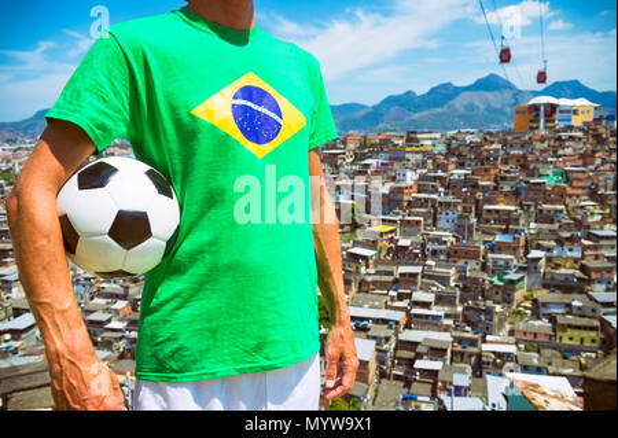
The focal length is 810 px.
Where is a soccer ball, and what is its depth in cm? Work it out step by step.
Position in the image: (117, 217)
Edges: (58, 194), (175, 239)
Size in the image = sqrt((175 - 58)**2 + (239 - 194)**2) = 125 px
Actual size ~ 22.0 cm
Distance = focal length * actual size / size in the image = 810 * 22.0 / 125 = 142.6 cm
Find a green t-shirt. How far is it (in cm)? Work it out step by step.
Position in the image: (217, 184)
Edges: (181, 8), (253, 371)
Size in the image = sqrt((253 - 181)**2 + (371 - 8)**2) = 370 px
Actual size ~ 66.0 cm
Distance = focal length * actual size / size in the image = 810 * 66.0 / 370 = 144.5 cm
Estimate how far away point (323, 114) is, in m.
1.75
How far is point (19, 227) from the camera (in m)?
1.26
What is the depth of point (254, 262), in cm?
146.8
